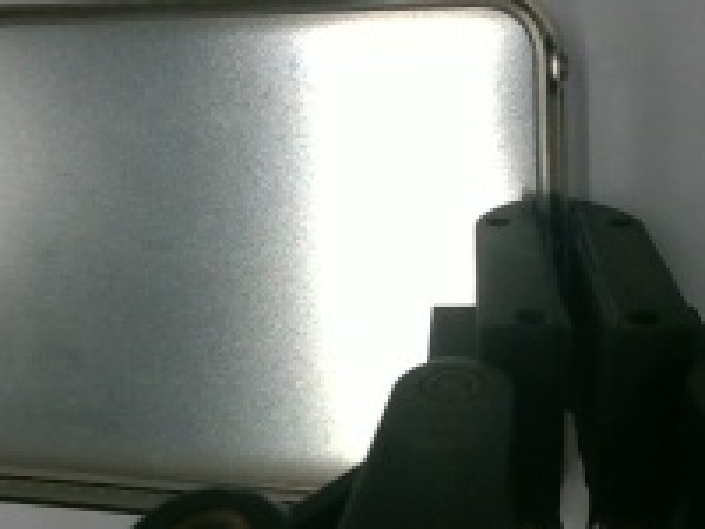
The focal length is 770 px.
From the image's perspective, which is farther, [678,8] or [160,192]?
[160,192]

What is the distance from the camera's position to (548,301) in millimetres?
74

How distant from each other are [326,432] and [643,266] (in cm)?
7.0

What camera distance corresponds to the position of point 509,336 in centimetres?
7.1

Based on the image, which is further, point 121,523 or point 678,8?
point 121,523

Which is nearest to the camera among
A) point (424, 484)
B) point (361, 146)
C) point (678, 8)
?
point (424, 484)

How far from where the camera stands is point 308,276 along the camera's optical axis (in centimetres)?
12.7

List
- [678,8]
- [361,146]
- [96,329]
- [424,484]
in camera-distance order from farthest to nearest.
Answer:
[96,329]
[361,146]
[678,8]
[424,484]

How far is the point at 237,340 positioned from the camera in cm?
13.5

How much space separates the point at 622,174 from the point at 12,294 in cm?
11.0

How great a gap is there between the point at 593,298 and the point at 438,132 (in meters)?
0.05

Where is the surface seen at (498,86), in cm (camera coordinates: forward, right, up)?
(10.9, 2.1, 2.6)

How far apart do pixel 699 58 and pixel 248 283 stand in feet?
0.26

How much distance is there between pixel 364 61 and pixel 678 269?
0.06m

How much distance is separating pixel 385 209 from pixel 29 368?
76mm

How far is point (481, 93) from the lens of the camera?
0.361 feet

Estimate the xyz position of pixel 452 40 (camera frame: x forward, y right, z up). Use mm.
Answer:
(110, 15, 33)

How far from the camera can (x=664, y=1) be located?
98mm

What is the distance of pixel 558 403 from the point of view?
0.235 feet

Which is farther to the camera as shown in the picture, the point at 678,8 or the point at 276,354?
the point at 276,354

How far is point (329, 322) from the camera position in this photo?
0.419ft

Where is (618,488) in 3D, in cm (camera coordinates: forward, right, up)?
(7.1, 2.5, -2.1)

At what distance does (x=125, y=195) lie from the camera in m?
0.14
